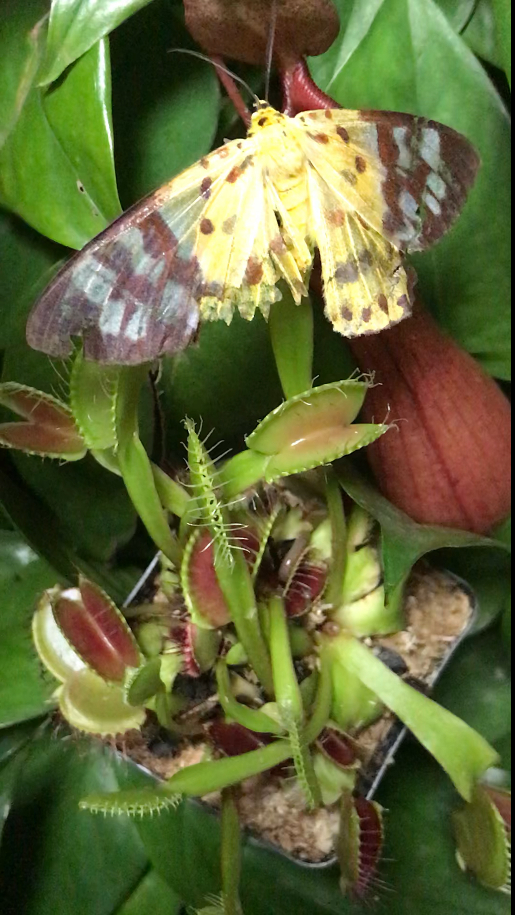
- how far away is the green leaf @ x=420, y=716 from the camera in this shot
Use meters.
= 0.221
